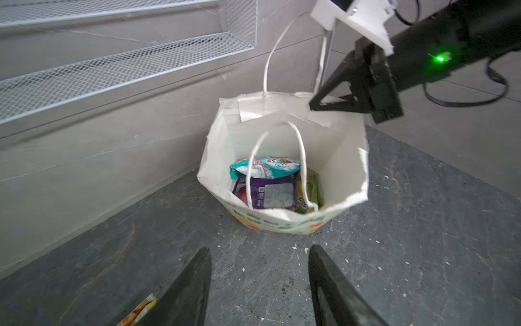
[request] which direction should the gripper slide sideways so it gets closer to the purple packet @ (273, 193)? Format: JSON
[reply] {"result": "right"}
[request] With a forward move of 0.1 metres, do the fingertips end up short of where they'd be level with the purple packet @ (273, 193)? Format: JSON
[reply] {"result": true}
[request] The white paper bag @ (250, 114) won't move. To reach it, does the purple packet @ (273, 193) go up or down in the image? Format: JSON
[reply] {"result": "up"}
